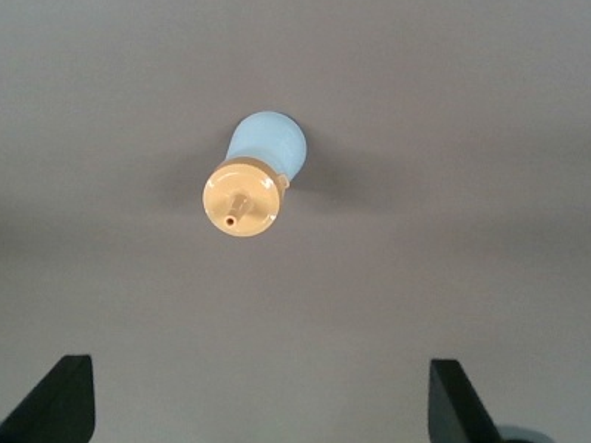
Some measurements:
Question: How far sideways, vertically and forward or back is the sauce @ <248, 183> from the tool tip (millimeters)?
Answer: 24 millimetres left, 20 millimetres up and 224 millimetres forward

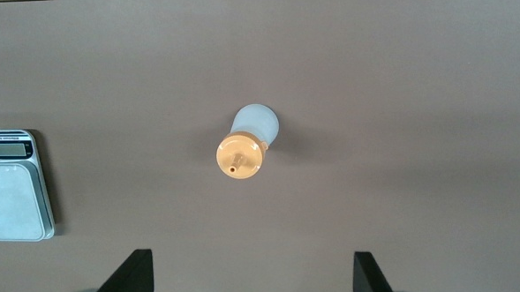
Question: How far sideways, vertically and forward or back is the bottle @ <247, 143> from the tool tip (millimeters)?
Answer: 21 millimetres left, 24 millimetres up and 223 millimetres forward

